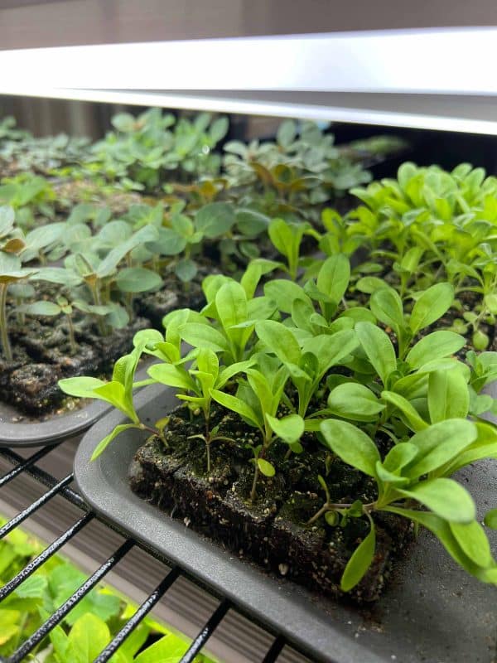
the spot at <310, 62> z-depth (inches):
10.0
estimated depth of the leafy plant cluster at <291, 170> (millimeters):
521
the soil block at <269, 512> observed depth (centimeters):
26.7
